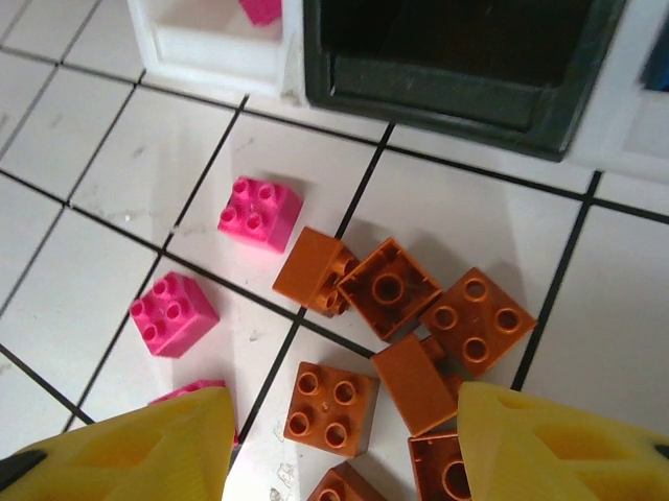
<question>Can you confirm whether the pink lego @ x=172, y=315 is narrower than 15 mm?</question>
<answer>no</answer>
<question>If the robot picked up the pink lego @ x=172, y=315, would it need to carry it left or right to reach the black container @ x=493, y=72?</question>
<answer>right</answer>
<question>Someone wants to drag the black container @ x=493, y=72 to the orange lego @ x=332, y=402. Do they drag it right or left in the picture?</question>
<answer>left</answer>
